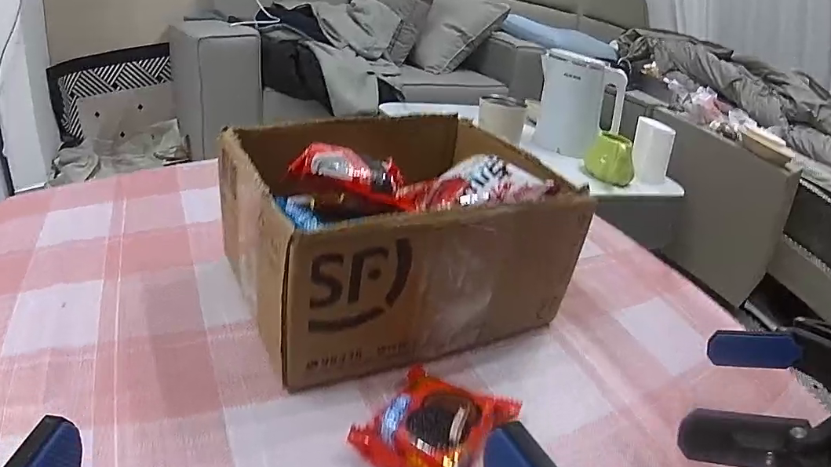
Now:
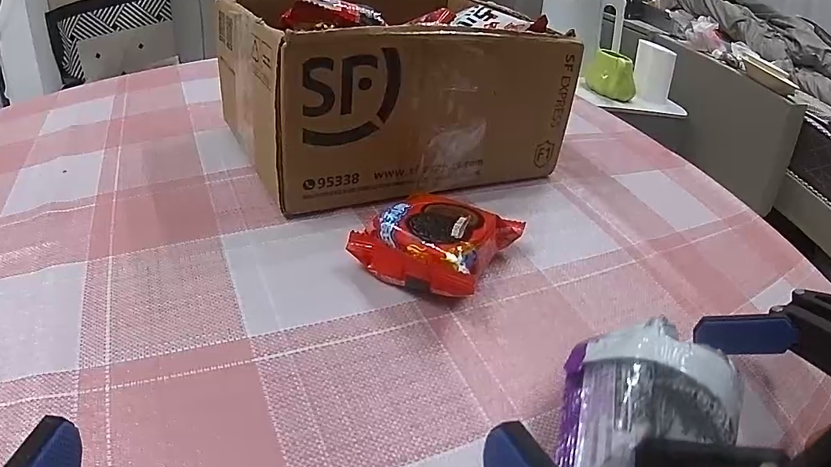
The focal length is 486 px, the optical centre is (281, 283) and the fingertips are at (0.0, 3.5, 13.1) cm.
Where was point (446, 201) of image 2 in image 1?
[446, 386]
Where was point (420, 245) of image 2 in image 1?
[419, 454]
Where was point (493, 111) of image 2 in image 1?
[500, 279]
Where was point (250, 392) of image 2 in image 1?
out of view
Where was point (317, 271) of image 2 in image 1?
[318, 459]
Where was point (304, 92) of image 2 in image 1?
[312, 286]
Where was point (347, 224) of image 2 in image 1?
[348, 401]
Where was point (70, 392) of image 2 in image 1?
out of view
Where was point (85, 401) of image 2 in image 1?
out of view
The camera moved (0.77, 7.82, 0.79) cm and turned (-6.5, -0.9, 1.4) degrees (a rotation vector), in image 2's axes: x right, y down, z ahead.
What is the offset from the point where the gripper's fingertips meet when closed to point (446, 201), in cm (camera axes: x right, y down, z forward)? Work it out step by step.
Match in image 1: (446, 386)
Lens distortion: too large to triangulate
Depth ≈ 26.6 cm
Right of the camera ≈ 9.5 cm
Down from the camera ≈ -4.7 cm
Offset = (right, down, depth) − fingertips = (9.5, -4.7, 26.6) − (0.0, 3.5, 13.1) = (9.5, -8.2, 13.5) cm
Between the fingers? no
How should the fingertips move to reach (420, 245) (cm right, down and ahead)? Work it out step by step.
Match in image 1: (419, 454)
Lens distortion: too large to triangulate
Depth ≈ 23.6 cm
Right of the camera ≈ 6.9 cm
Down from the camera ≈ -1.9 cm
Offset = (right, down, depth) − fingertips = (6.9, -1.9, 23.6) − (0.0, 3.5, 13.1) = (6.9, -5.4, 10.5) cm
Between the fingers? no
